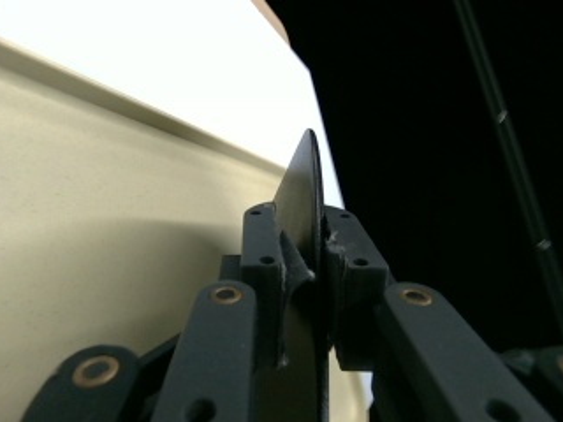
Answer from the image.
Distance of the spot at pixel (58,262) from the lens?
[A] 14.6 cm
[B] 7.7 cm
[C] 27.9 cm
A

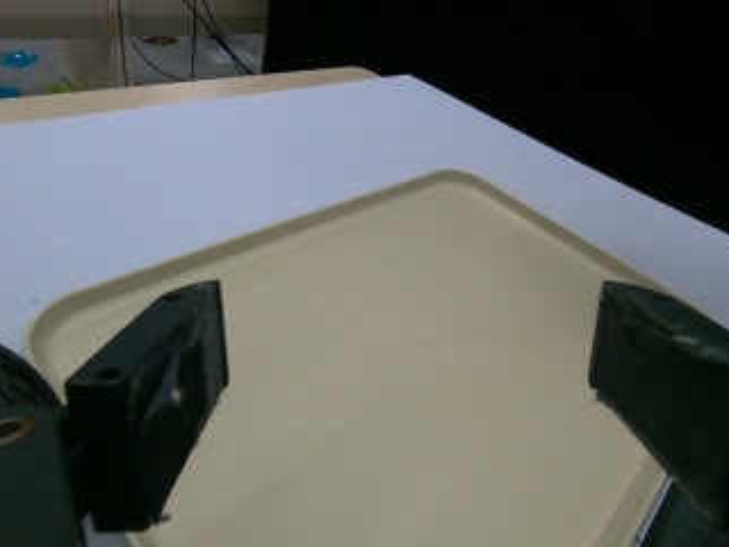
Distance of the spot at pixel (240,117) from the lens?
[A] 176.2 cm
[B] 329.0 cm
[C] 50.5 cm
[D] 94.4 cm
C

